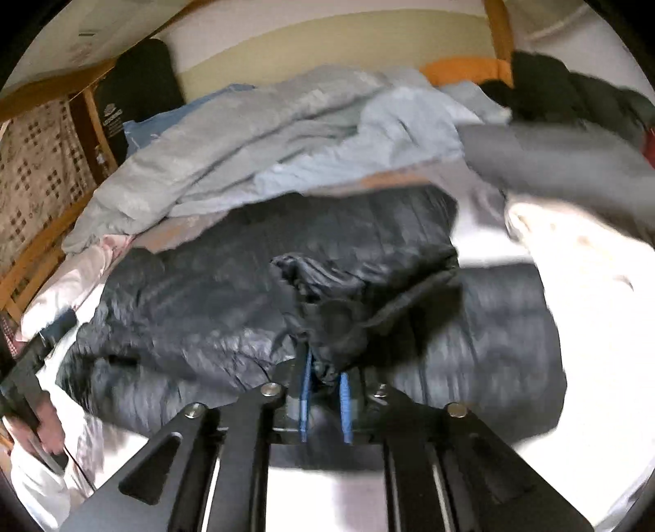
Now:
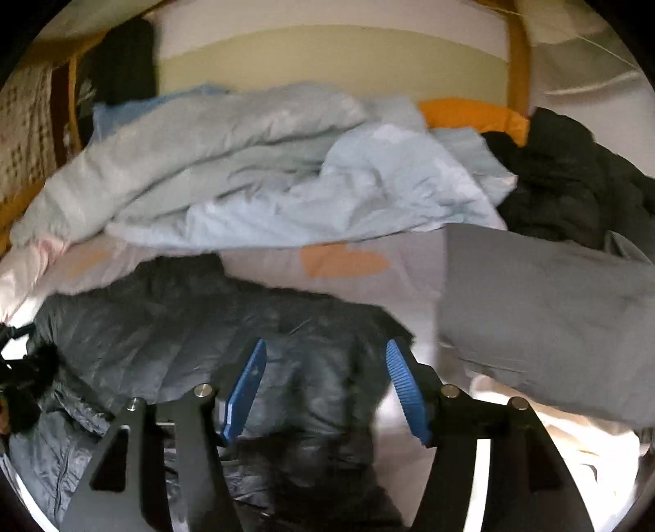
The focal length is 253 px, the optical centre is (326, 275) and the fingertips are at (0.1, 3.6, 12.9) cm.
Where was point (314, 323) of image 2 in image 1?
[391, 198]
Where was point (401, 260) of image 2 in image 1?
[438, 177]
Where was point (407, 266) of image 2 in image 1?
[444, 179]
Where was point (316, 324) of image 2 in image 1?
[393, 199]
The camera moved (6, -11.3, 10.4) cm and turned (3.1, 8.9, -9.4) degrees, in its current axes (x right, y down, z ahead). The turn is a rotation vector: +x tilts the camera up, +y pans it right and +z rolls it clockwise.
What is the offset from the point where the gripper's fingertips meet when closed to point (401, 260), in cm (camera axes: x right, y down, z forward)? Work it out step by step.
Match in image 1: (438, 177)
Lens distortion: too large to triangulate
Estimated depth ~ 36.3 cm
Right of the camera ~ 11.1 cm
Down from the camera ~ -2.3 cm
From the fingertips = (right, down, depth) - fingertips = (11.1, -2.3, 36.3) - (0.1, 3.6, 12.9) = (11.0, -5.9, 23.4) cm
Would closing now pinch that exact spot? no
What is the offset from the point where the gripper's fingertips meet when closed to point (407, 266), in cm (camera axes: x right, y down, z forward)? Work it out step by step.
Match in image 1: (444, 179)
Lens distortion: too large to triangulate
Estimated depth ~ 35.2 cm
Right of the camera ~ 11.8 cm
Down from the camera ~ -1.4 cm
From the fingertips = (right, down, depth) - fingertips = (11.8, -1.4, 35.2) - (0.1, 3.6, 12.9) = (11.7, -5.0, 22.3) cm
Would closing now pinch that exact spot? no
